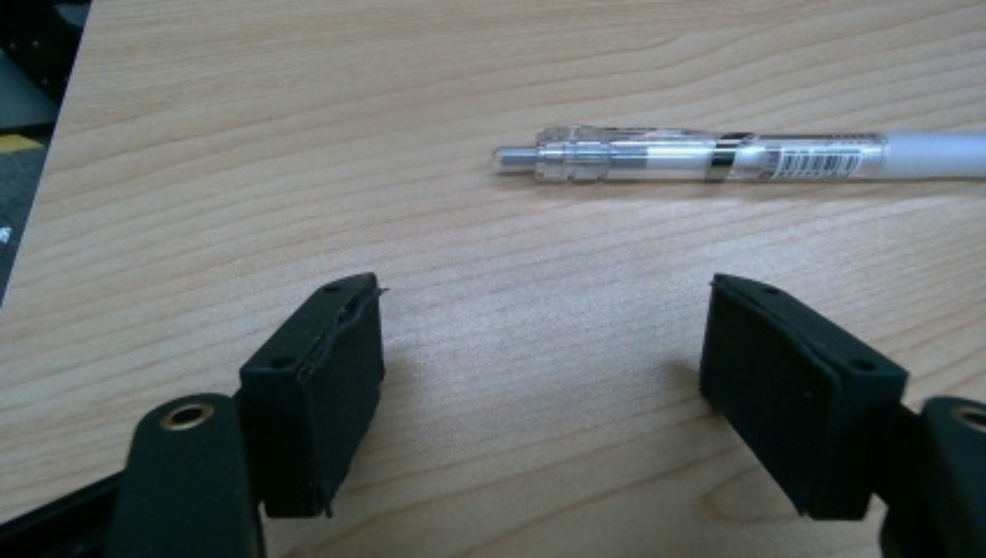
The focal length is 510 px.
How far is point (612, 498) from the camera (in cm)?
9.4
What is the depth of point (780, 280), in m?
0.117
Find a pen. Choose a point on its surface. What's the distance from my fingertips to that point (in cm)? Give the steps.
Where the fingertips would meet: at (536, 312), depth ≈ 11.4 cm
Pen: at (580, 152), depth ≈ 12.4 cm
Forward = object depth - fingertip depth = 12.4 - 11.4 = 1.0 cm
Right of the fingertips ≈ 1.2 cm
Down from the fingertips ≈ -3.9 cm
Straight-line distance = √(forward² + right² + down²) = √(1.0² + 1.2² + (-3.9)²) = 4.2 cm
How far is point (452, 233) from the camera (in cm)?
12.3
